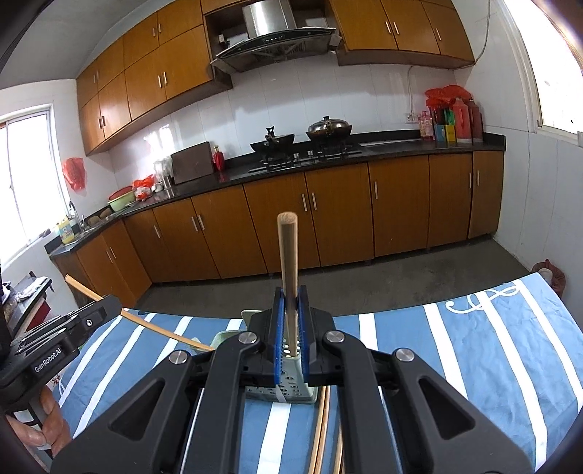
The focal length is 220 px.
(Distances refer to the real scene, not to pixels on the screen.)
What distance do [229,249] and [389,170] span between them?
117.1 cm

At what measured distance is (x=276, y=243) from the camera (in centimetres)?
149.1

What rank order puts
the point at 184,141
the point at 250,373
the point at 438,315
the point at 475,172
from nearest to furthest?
the point at 250,373
the point at 438,315
the point at 475,172
the point at 184,141

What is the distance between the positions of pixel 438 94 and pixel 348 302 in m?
1.754

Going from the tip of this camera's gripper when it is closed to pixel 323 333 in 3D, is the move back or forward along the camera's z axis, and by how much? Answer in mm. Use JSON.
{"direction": "back", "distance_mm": 45}

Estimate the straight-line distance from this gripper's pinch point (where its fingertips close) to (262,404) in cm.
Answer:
25.9

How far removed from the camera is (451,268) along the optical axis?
1252 mm

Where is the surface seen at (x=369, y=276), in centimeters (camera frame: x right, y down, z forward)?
(52.3, 26.6, 142.9)

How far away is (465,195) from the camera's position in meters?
1.201

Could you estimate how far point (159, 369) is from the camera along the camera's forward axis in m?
0.056

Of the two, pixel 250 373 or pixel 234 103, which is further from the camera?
pixel 234 103

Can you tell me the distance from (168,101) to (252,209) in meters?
1.083

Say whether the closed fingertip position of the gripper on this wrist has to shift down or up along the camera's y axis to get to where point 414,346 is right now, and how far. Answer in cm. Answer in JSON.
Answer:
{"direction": "down", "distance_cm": 14.5}

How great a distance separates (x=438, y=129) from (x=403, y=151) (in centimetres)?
64.1

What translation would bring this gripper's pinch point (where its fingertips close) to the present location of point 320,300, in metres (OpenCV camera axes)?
(0.180, 0.354, 1.212)

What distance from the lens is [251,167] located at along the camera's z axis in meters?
1.541

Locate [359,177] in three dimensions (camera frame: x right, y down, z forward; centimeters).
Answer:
(40.2, -35.0, 125.1)

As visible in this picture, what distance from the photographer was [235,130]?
66.72 inches

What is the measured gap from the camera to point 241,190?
1.341 m

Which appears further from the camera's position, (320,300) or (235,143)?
(235,143)

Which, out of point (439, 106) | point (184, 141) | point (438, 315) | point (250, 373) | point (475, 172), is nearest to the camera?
point (250, 373)

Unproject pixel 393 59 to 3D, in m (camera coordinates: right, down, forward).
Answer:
(0.779, -1.356, 1.183)

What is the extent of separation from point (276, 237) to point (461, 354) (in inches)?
50.87

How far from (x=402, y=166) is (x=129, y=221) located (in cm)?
205.7

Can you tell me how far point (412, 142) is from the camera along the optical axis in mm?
1418

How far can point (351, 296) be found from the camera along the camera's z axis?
51.71 inches
